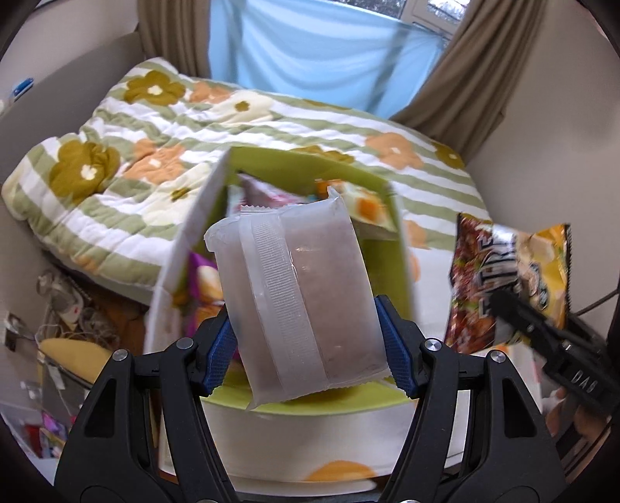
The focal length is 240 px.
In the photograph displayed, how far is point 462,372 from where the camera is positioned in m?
0.062

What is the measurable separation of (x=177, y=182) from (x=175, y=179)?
1.6cm

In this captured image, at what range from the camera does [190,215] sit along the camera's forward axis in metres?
0.242

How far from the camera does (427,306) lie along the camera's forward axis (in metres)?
0.377

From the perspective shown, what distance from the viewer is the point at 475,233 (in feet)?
0.534

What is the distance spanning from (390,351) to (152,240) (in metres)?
0.602

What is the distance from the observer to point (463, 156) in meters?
1.257

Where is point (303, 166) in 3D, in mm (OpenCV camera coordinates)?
(-9, -105, 346)

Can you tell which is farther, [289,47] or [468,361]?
[289,47]

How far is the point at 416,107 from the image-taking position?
1118 millimetres

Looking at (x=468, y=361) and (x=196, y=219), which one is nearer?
(x=468, y=361)

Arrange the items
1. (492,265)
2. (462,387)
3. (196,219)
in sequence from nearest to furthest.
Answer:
1. (462,387)
2. (492,265)
3. (196,219)

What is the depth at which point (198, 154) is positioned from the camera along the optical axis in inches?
29.04

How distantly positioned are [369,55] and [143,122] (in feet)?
4.029

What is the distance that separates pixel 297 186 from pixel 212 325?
0.986ft

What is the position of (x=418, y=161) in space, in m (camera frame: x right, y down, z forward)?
(0.505, -0.355, 0.993)

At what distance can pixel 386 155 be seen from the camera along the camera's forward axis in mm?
946

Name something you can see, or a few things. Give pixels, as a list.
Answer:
- frosted clear snack pack (298,294)
